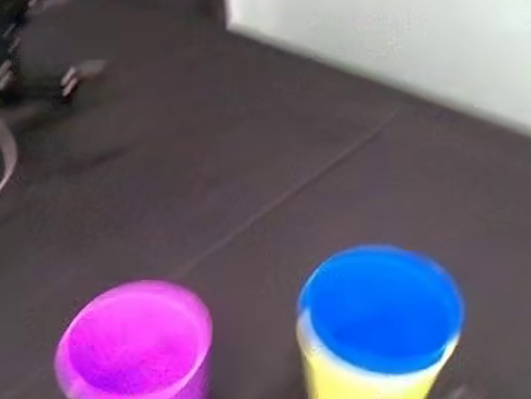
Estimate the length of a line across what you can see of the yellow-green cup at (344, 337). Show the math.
Physical size ~ 6.1 cm
Edges: (298, 310), (428, 388)
Apparent size = sqrt((428 - 298)**2 + (388 - 310)**2) = 152 px
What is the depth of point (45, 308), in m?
0.38
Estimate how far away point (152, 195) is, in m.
0.47
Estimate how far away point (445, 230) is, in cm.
41.5
